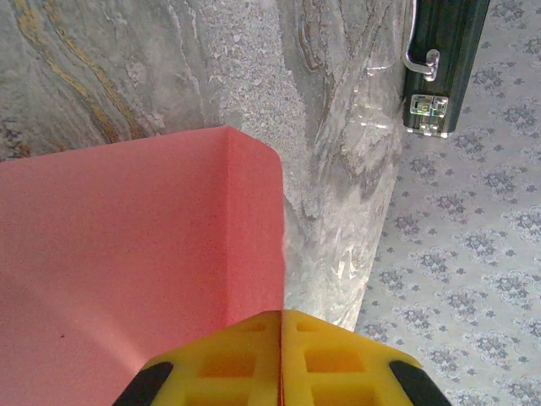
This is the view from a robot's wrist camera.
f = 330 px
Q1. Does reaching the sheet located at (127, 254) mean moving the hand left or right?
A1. left

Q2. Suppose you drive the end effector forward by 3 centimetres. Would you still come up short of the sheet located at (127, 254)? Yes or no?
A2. no

